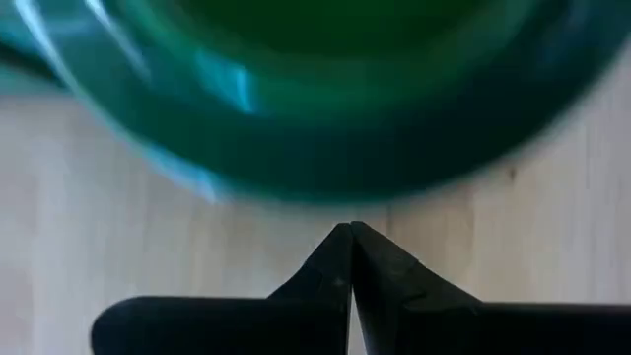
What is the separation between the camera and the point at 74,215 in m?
0.124

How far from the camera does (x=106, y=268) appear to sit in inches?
4.89

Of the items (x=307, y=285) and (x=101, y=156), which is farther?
(x=101, y=156)

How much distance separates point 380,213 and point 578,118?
12.3 centimetres

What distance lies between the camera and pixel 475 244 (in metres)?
0.174

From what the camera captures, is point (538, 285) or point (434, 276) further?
point (538, 285)

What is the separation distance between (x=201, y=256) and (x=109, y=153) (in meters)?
0.054

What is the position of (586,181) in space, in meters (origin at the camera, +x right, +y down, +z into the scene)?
(0.149, 0.001, 0.176)

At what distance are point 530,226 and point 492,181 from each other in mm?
33

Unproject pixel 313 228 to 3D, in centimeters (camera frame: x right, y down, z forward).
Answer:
(-0.2, 1.9, 12.7)

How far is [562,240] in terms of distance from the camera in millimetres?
175

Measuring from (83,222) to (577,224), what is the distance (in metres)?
0.242

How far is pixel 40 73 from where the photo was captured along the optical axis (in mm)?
122

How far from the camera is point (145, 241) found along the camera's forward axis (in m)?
0.125

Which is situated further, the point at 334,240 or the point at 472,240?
the point at 472,240

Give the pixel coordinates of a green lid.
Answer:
(325,89)

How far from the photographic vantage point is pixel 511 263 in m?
0.174

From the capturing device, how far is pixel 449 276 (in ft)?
0.569
